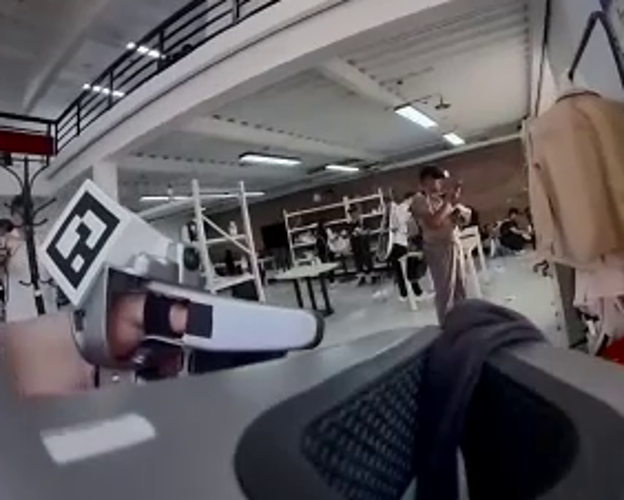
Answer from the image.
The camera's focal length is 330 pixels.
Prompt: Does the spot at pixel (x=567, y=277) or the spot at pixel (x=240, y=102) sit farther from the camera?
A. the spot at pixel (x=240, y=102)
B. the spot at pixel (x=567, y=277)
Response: A

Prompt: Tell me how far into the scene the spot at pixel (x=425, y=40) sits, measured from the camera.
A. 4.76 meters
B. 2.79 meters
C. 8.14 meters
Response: B

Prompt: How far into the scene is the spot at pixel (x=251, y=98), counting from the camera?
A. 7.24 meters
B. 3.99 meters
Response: B

